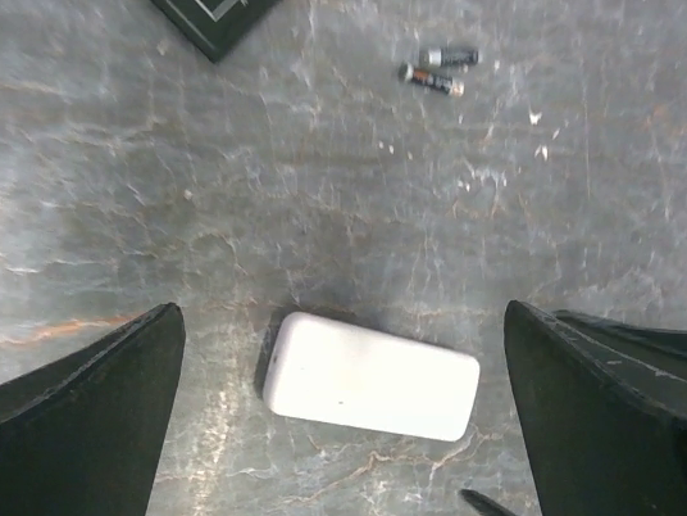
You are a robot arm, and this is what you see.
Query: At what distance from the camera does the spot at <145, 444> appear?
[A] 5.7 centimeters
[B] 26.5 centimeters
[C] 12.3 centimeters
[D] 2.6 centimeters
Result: C
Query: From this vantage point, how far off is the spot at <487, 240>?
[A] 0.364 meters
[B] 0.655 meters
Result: A
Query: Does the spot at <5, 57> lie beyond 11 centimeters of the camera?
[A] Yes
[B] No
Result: A
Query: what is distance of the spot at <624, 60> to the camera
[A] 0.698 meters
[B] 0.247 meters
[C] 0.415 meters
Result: C
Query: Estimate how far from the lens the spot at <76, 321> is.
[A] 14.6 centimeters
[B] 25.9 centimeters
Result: B
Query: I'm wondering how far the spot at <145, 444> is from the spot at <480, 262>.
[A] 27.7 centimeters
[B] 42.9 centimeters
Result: A
